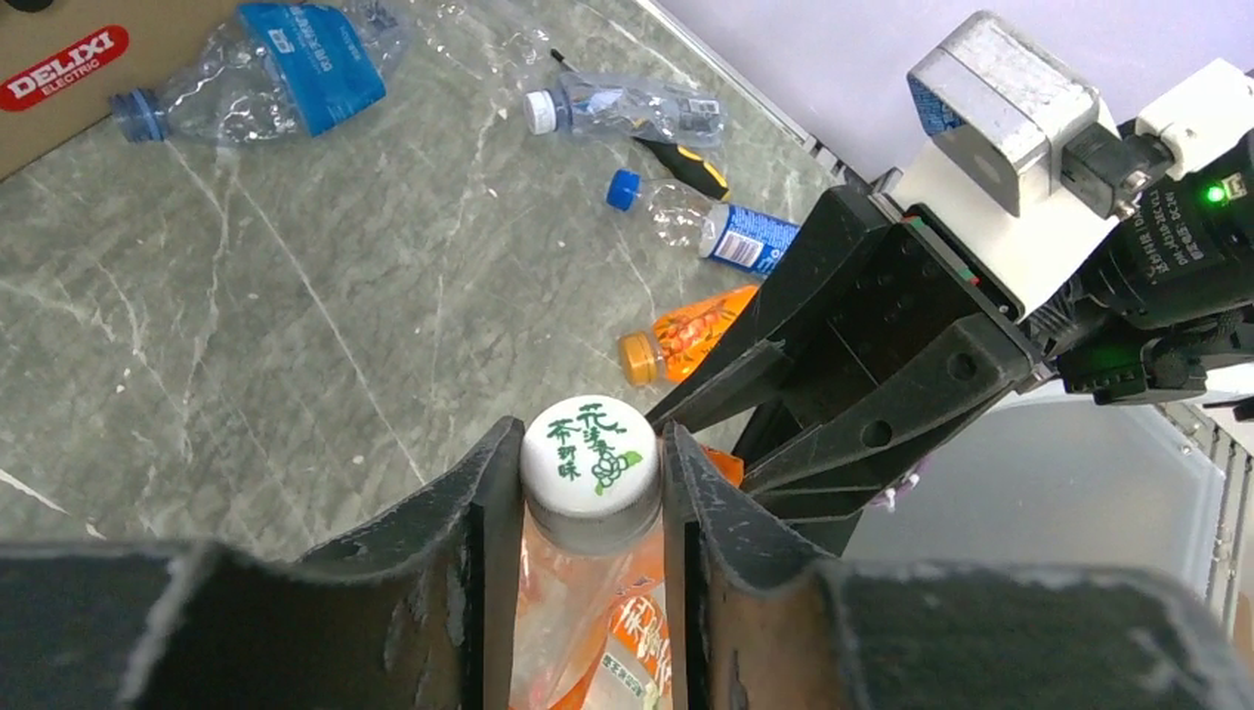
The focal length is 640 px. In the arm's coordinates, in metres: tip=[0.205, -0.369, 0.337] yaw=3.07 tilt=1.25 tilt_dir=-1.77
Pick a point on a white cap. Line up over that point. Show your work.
White cap: pixel (589, 443)
Going straight down, the gripper lands at: (599, 433)
Error right in the picture ≈ -0.009 m
Error up in the picture ≈ -0.007 m
Picture right, in the arm's axes = (cos(yaw), sin(yaw)) = (cos(3.07), sin(3.07)) = (-0.997, 0.072)
Picture up, in the arm's axes = (-sin(yaw), cos(yaw)) = (-0.072, -0.997)
Move = error right × picture right + error up × picture up = -0.009 × (-0.997, 0.072) + (-0.007) × (-0.072, -0.997) = (0.009, 0.006) m
Goal = tip + move = (0.205, -0.369) + (0.009, 0.006) = (0.214, -0.363) m
Length of the move = √(0.009² + 0.006²) = 0.011 m
Lined up to begin with (within 0.02 m)? 0.011 < 0.02, so yes
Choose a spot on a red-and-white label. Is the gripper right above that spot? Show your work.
Red-and-white label: pixel (33, 85)
Going straight down, the gripper lands at: (599, 433)
Error right in the picture ≈ -0.257 m
Error up in the picture ≈ 0.224 m
Picture right, in the arm's axes = (cos(yaw), sin(yaw)) = (cos(3.07), sin(3.07)) = (-0.997, 0.072)
Picture up, in the arm's axes = (-sin(yaw), cos(yaw)) = (-0.072, -0.997)
Move = error right × picture right + error up × picture up = -0.257 × (-0.997, 0.072) + 0.224 × (-0.072, -0.997) = (0.240, -0.242) m
Goal = tip + move = (0.205, -0.369) + (0.240, -0.242) = (0.445, -0.611) m
Length of the move = √(0.240² + (-0.242)²) = 0.341 m
Lined up (within 0.02 m)? 0.341 ≥ 0.02, so no
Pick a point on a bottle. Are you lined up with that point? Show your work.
Bottle: pixel (743, 237)
Going straight down, the gripper lands at: (599, 433)
Error right in the picture ≈ 0.202 m
Error up in the picture ≈ 0.231 m
Picture right, in the arm's axes = (cos(yaw), sin(yaw)) = (cos(3.07), sin(3.07)) = (-0.997, 0.072)
Picture up, in the arm's axes = (-sin(yaw), cos(yaw)) = (-0.072, -0.997)
Move = error right × picture right + error up × picture up = 0.202 × (-0.997, 0.072) + 0.231 × (-0.072, -0.997) = (-0.218, -0.216) m
Goal = tip + move = (0.205, -0.369) + (-0.218, -0.216) = (-0.013, -0.585) m
Length of the move = √((-0.218)² + (-0.216)²) = 0.307 m
Lined up (within 0.02 m)? 0.307 ≥ 0.02, so no
